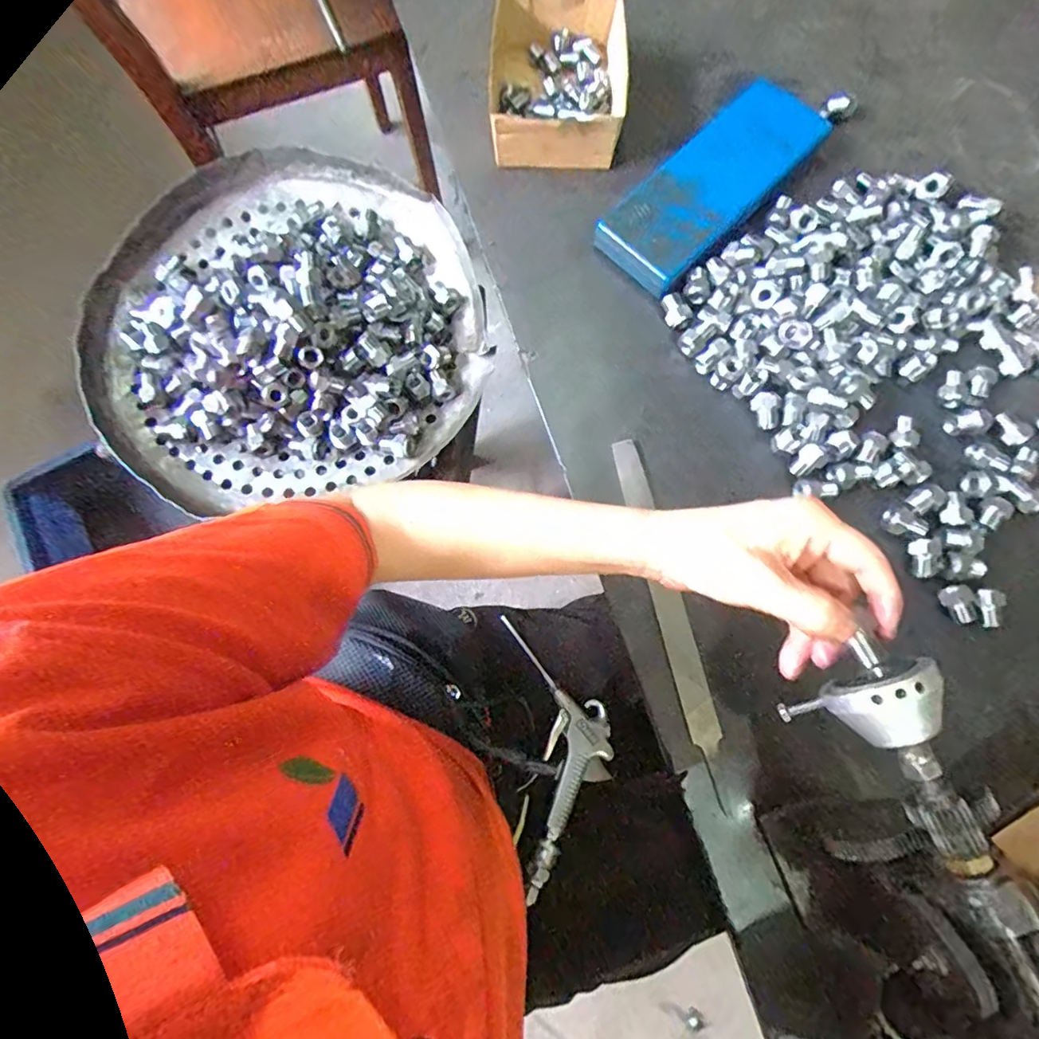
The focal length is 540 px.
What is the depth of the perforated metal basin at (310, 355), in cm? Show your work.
Edges: (76, 332), (487, 332)
Physical span ≈ 39.2 cm
Apparent span = 487 - 76 = 411 px
Depth = focal length · physical span / apparent span = 540 · 39.2 / 411 = 51.5 cm
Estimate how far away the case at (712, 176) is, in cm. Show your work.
Edges: (620, 269), (801, 100)
Physical span ≈ 22.9 cm
Apparent span = √((801 - 620)² + (269 - 100)²) = 248 px
Depth = focal length · physical span / apparent span = 540 · 22.9 / 248 = 49.9 cm
